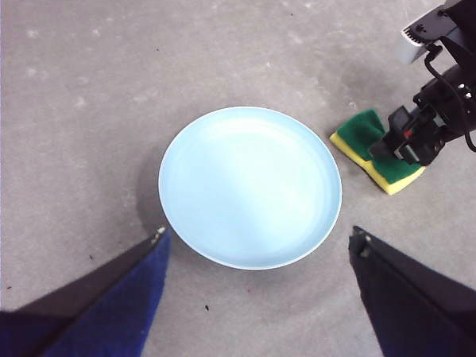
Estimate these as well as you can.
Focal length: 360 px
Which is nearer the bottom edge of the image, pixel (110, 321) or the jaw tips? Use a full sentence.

Pixel (110, 321) is closer to the bottom edge than the jaw tips.

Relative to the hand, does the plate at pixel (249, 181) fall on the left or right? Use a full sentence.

The side of the gripper that the plate at pixel (249, 181) is on is the left.

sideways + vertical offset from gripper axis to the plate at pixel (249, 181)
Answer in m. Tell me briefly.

Move 0.012 m left and 0.092 m down.

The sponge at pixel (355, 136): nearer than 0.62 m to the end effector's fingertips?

Yes.

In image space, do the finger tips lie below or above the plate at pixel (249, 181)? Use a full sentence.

In the frame, the finger tips are below the plate at pixel (249, 181).

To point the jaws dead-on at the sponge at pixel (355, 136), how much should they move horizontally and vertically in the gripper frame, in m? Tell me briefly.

Move 0.118 m right and 0.050 m down.

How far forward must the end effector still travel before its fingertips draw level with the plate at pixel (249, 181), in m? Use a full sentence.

Only counting the approach direction, the plate at pixel (249, 181) is forward of the fingertip plane by 0.274 m.

